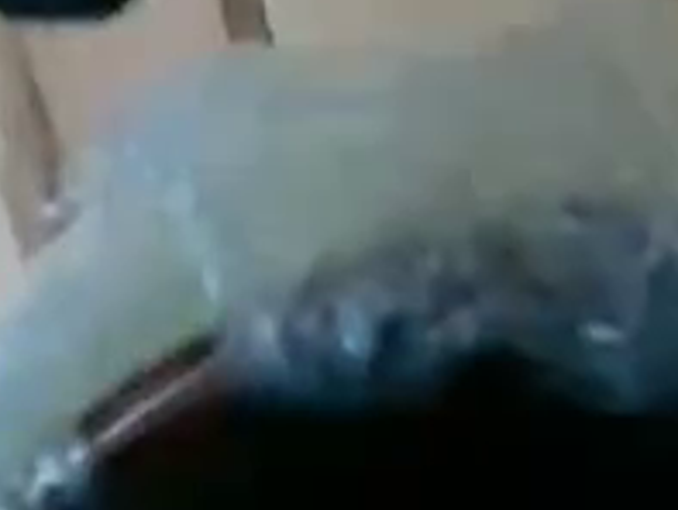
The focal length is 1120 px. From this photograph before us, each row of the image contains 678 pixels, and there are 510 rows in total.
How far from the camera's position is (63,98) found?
0.449 ft

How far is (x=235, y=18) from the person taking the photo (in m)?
0.131

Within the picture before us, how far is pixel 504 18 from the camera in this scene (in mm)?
125

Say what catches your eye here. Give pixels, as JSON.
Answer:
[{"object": "bubble-wrapped mug", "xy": [456, 394]}]

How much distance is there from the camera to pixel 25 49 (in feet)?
0.447

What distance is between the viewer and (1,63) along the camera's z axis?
0.137m
